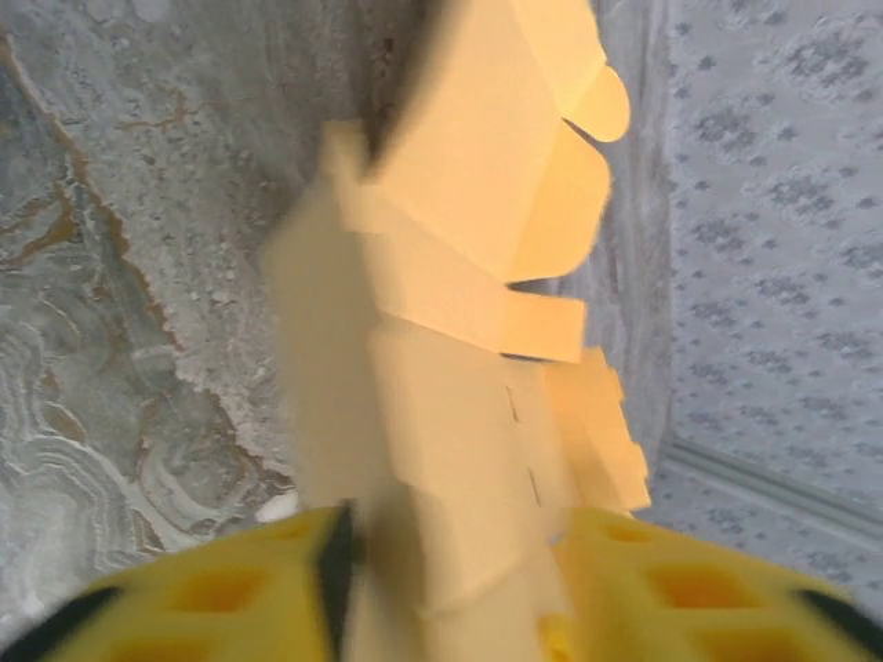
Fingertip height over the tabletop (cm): 12
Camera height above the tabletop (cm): 16
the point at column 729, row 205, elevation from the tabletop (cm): 4
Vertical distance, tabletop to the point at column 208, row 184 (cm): 0
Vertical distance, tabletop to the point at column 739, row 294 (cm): 6
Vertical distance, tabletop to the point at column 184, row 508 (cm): 0
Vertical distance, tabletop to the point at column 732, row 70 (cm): 4
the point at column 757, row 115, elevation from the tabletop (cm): 6
